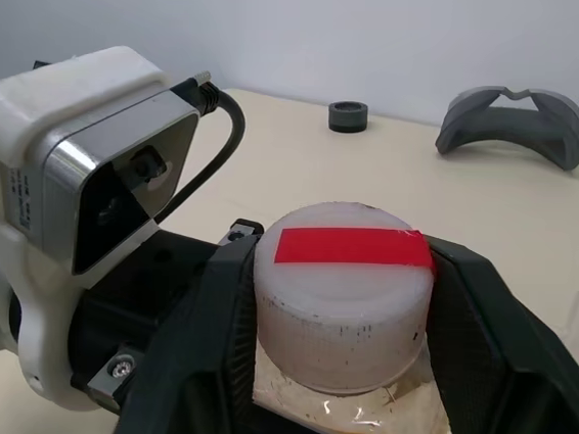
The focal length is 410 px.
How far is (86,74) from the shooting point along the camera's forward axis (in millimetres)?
93

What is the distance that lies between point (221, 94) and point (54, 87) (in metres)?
0.06

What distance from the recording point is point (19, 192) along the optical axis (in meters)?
0.09

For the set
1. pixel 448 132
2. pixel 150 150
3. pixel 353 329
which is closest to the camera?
pixel 353 329

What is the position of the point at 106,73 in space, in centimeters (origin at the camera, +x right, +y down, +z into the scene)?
(-4.4, -3.4, 9.5)

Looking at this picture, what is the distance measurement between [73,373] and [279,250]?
8.7 cm

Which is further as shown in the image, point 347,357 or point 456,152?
point 456,152

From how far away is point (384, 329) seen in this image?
7.5 cm

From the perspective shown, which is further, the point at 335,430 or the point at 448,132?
the point at 448,132

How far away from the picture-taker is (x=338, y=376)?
8.1cm

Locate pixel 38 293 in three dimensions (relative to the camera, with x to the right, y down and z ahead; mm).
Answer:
(-66, 20, 106)

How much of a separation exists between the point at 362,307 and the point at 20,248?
8.1cm

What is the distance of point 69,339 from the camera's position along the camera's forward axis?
0.12 metres

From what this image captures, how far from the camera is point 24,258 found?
9.9cm

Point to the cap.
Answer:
(343,289)

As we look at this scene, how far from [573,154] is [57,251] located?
505 mm

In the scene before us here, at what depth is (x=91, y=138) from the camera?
0.09 m

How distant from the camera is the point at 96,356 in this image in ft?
0.39
